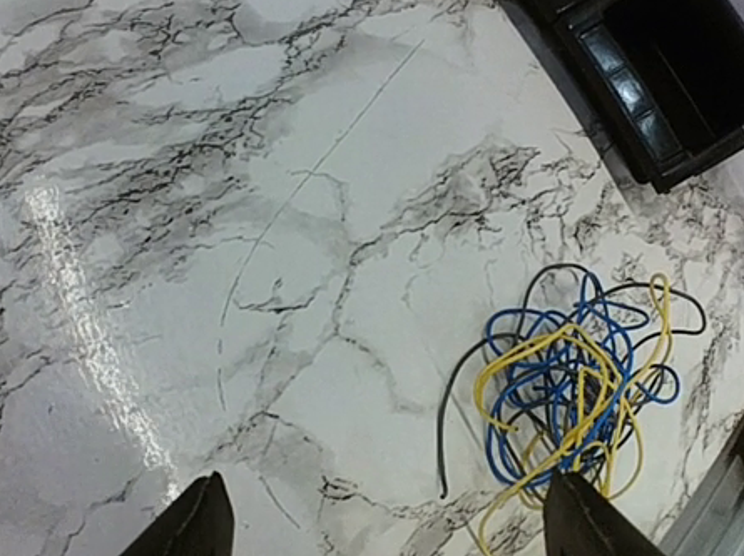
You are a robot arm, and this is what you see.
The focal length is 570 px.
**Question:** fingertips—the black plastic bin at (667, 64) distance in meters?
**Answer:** ~0.443 m

